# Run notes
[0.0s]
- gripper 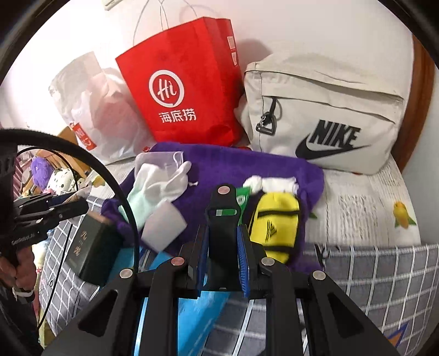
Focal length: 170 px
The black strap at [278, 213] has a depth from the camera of 20 cm.
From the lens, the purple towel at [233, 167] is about 30 cm away.
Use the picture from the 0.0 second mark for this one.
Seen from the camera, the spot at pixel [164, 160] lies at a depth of 34 cm.
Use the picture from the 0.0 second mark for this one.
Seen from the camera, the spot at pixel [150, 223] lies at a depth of 19 cm.
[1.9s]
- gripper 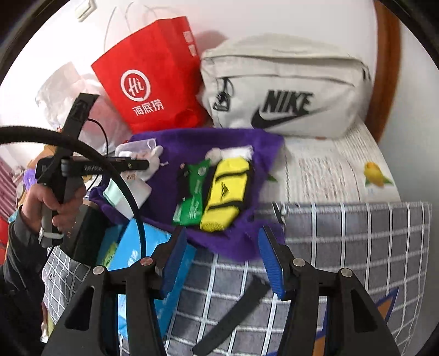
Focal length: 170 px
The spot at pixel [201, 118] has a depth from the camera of 36 cm.
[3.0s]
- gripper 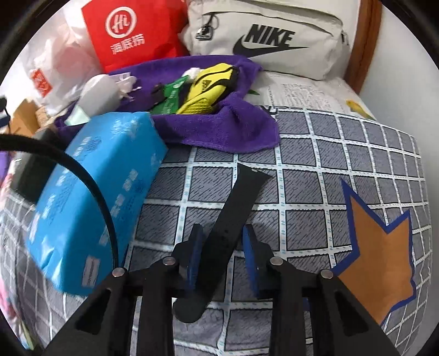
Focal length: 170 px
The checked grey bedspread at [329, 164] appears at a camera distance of 15 cm.
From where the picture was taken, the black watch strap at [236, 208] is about 13 cm away.
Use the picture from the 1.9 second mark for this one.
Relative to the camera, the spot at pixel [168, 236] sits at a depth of 18 cm.
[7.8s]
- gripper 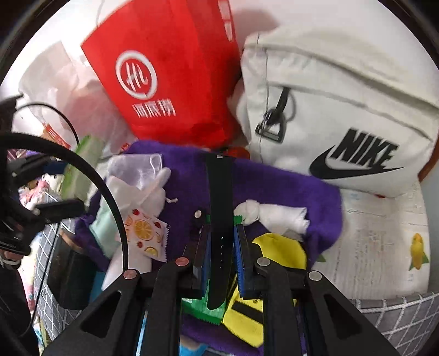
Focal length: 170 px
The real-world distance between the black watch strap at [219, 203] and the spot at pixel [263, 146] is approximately 11 cm.
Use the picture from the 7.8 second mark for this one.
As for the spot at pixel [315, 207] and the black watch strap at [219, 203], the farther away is the spot at pixel [315, 207].
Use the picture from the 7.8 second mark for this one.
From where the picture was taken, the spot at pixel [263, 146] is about 20 cm away.
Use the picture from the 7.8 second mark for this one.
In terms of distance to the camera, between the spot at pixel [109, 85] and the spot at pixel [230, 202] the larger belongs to the spot at pixel [109, 85].
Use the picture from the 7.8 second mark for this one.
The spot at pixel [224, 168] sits 12 cm from the camera.
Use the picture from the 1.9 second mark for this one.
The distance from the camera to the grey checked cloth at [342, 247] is 16 cm.
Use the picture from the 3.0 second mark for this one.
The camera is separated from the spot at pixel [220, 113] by 14 cm.
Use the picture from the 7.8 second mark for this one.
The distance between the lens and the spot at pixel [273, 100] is 16 cm.
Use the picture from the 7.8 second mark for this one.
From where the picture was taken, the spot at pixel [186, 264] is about 8 cm away.
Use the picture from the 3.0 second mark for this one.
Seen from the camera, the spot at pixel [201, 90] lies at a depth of 17 cm.
